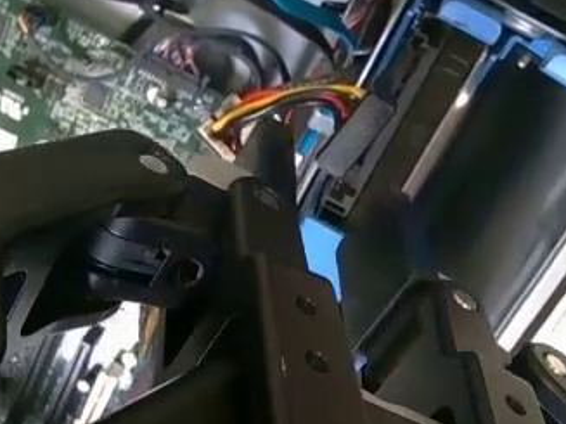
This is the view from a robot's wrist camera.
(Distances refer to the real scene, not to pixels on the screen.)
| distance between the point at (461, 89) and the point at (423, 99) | 1cm |
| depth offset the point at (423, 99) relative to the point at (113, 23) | -15cm |
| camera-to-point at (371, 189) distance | 20cm |
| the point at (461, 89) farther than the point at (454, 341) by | 8cm |
